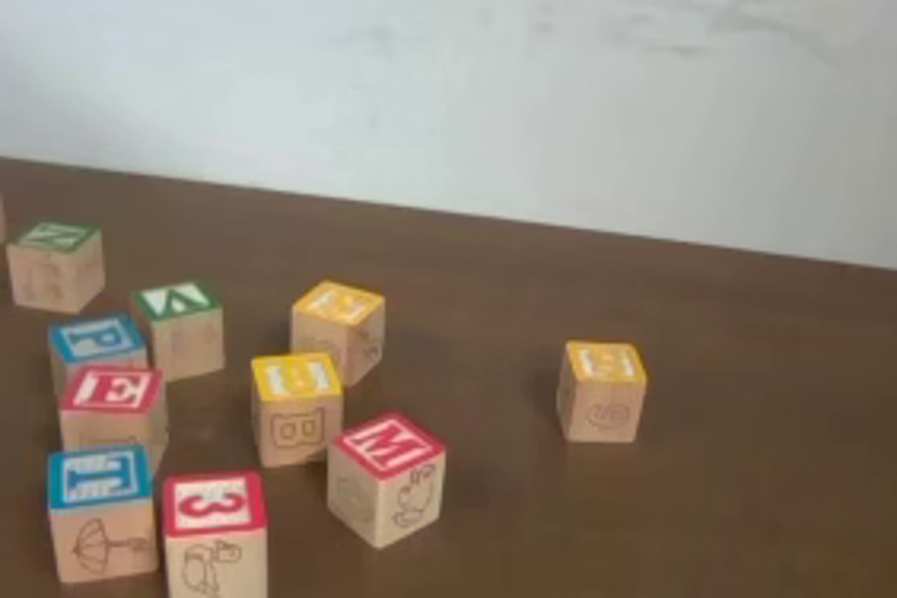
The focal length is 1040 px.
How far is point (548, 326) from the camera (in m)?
0.517
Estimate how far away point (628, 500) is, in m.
0.404
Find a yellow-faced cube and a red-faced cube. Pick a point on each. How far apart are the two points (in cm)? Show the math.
Yellow-faced cube: pixel (602, 392), depth: about 42.2 cm
Red-faced cube: pixel (112, 405), depth: about 36.4 cm
Offset in the image plane: about 17.7 cm
Depth offset = 42.2 - 36.4 = 5.8 cm
Total distance = sqrt(offset in the image plane^2 + depth offset^2) = sqrt(17.7^2 + 5.8^2) = 18.6 cm
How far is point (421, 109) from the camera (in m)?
0.592
